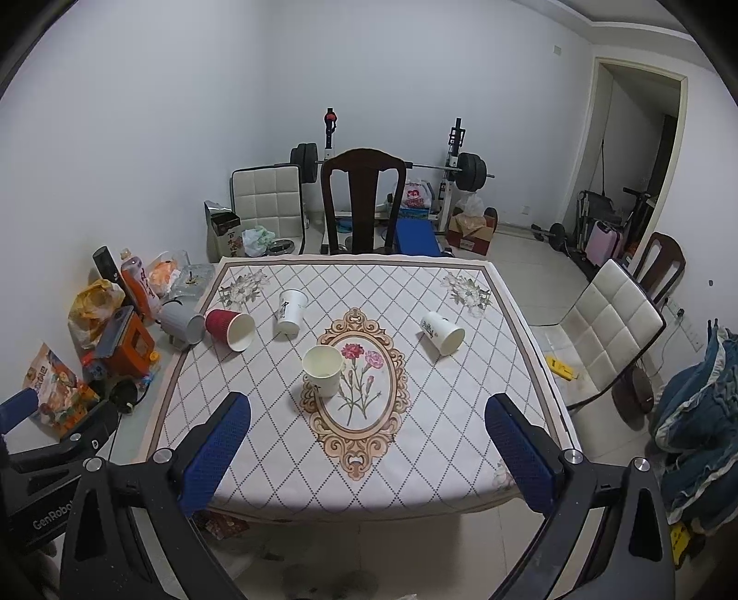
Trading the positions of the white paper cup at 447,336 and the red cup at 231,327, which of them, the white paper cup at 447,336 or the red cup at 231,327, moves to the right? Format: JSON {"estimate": "the red cup"}
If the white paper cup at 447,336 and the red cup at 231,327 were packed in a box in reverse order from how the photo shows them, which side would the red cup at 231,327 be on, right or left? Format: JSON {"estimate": "right"}
